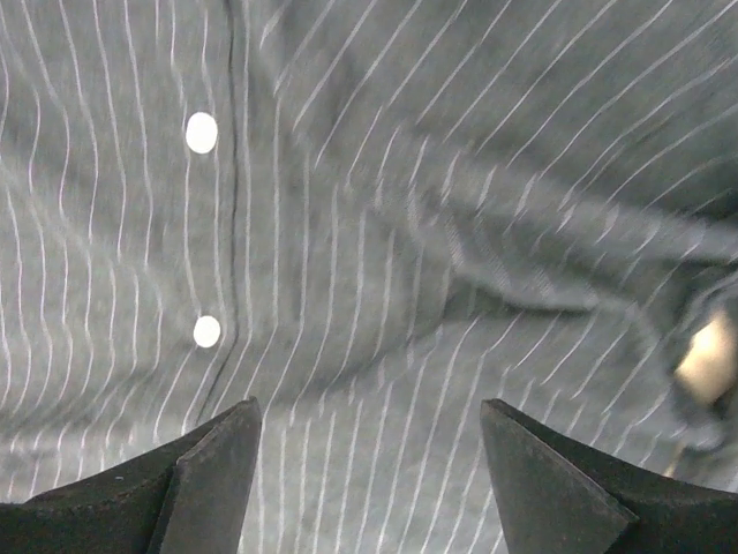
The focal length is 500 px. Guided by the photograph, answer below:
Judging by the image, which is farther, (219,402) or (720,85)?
(219,402)

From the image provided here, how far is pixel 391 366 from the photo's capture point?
21.1 cm

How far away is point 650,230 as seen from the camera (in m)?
0.17

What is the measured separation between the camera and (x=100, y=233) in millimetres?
218

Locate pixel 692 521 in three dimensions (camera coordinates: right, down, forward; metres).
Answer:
(0.033, 0.025, 0.049)

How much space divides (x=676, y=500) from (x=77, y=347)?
0.26 meters

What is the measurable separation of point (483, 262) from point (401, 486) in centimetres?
12.4

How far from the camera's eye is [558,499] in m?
0.09

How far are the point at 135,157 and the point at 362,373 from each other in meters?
0.13

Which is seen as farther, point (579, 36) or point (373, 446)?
point (373, 446)

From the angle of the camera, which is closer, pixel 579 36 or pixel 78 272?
pixel 579 36

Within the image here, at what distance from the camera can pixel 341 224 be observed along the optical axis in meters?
0.19

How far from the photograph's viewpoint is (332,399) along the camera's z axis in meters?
0.23

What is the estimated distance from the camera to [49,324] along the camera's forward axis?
24.0 cm

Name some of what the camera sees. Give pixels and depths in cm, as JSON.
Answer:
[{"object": "cloth", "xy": [457, 173], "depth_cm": 18.0}]

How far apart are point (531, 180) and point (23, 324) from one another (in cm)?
24.1

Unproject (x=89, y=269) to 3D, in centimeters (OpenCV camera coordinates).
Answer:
(-12.5, -0.3, 22.5)

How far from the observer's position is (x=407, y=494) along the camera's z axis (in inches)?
9.63
